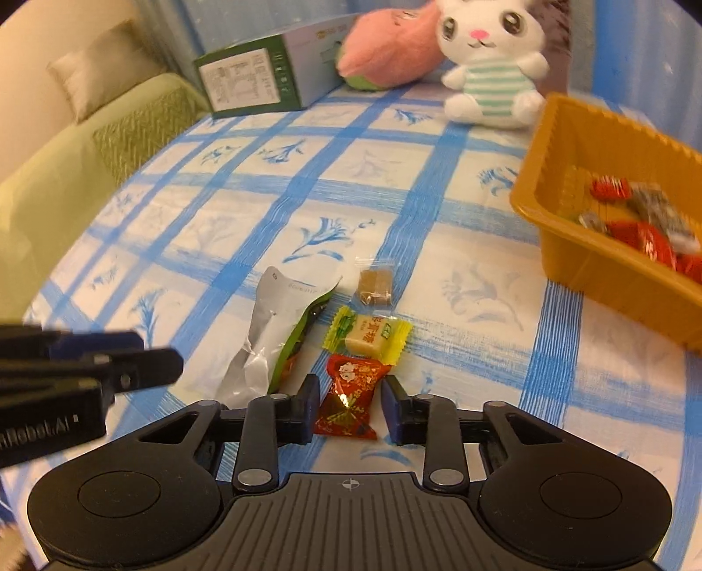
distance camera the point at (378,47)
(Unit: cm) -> approx. 33.9 cm
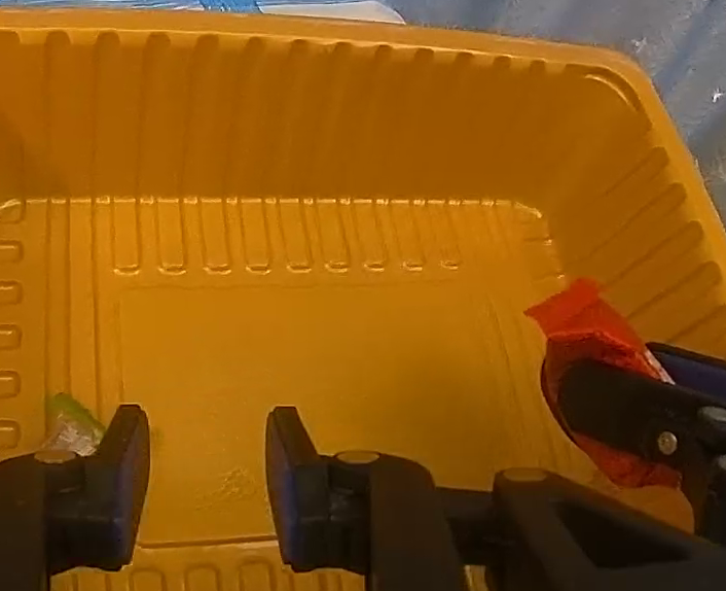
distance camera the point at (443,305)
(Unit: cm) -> approx. 28.3 cm
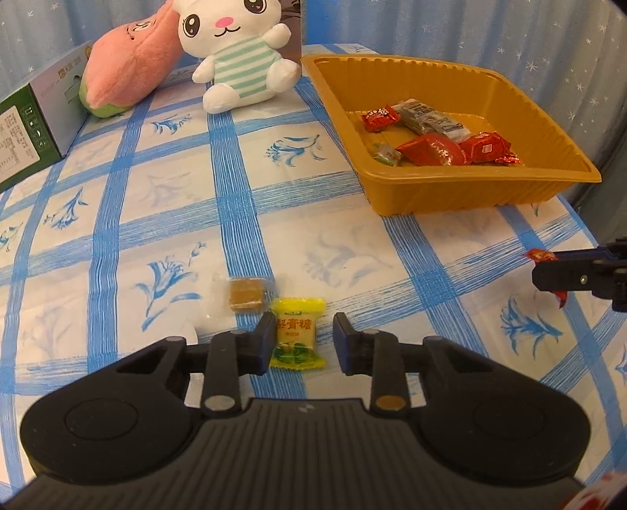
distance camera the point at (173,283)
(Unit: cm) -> approx. 18.8 cm
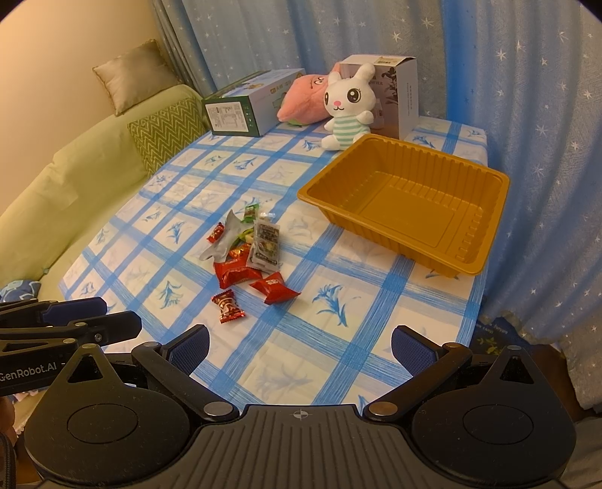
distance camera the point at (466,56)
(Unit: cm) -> approx. 47.1 cm
